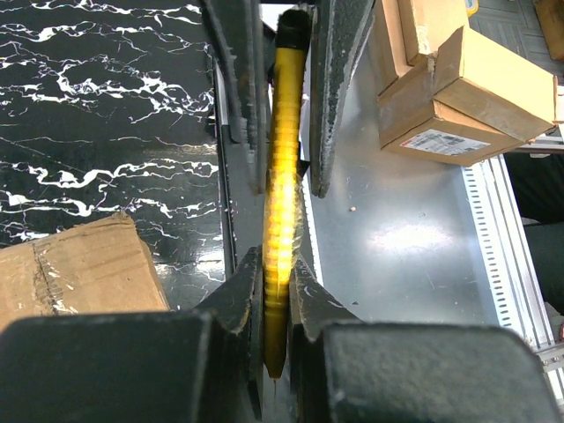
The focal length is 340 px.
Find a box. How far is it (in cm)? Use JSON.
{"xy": [485, 81], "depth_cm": 46.1}
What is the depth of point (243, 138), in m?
0.100
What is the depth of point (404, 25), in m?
0.613
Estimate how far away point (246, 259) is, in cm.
12.0
